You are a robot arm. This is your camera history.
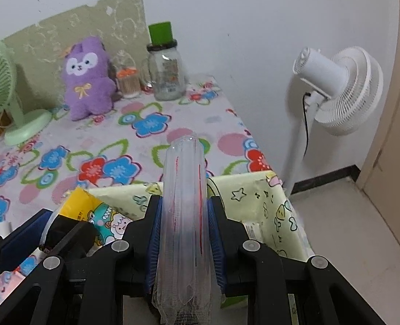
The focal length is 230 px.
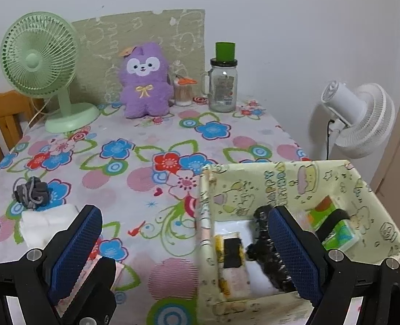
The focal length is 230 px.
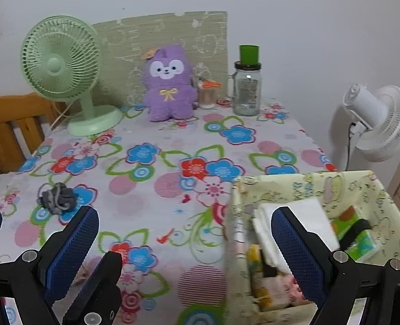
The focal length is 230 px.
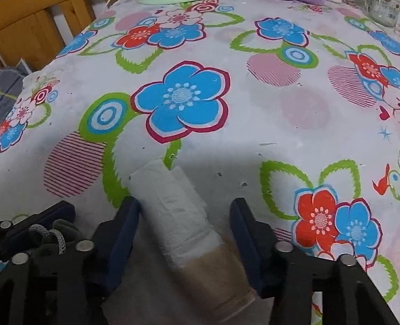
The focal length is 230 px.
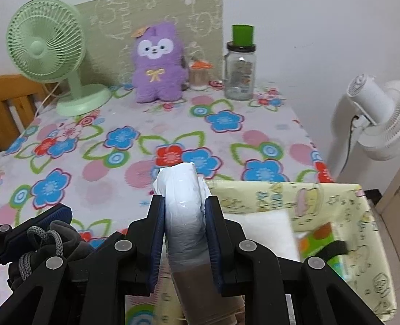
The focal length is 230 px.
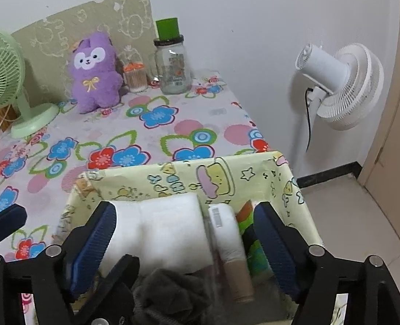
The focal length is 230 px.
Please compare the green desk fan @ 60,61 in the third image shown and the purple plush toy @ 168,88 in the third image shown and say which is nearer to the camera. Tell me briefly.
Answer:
The green desk fan, I think.
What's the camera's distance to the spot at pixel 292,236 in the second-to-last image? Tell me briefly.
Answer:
About 0.199 m from the camera.
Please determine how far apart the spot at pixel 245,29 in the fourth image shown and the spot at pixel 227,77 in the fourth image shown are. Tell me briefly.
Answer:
About 0.109 m, straight-line.
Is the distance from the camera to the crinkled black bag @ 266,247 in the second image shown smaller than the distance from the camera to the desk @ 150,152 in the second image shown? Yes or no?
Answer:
yes
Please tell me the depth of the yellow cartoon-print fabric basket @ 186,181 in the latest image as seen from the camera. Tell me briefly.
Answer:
0.208 m.
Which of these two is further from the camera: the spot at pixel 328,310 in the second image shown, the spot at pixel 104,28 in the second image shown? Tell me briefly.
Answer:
the spot at pixel 104,28 in the second image shown
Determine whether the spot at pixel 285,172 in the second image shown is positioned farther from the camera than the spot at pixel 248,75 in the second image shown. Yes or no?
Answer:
no
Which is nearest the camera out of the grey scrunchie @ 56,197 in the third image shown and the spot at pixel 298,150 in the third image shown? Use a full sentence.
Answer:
The grey scrunchie @ 56,197 in the third image shown is nearer.
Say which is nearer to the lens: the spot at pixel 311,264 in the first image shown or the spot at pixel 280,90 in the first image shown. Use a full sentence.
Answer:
That would be the spot at pixel 311,264 in the first image shown.
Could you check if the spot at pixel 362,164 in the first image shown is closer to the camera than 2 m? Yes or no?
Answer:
yes
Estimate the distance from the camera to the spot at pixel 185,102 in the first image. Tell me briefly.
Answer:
It's about 0.514 m away.
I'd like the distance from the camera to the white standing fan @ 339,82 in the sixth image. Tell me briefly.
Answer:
Estimated at 0.535 m.
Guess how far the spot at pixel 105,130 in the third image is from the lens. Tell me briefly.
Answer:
Roughly 0.564 m from the viewpoint.
